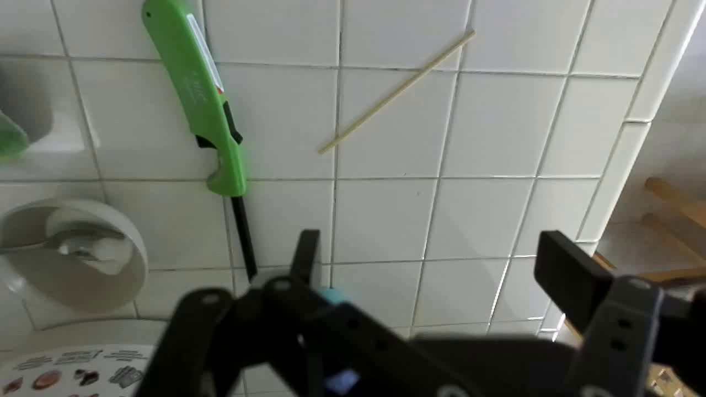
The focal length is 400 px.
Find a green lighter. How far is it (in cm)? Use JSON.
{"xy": [204, 104], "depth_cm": 34.2}
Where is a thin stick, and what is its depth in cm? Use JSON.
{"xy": [396, 93], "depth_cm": 38.2}
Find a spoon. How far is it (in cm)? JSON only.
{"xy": [83, 242], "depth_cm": 38.5}
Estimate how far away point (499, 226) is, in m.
0.479
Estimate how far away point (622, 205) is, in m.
1.699
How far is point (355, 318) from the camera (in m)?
0.094
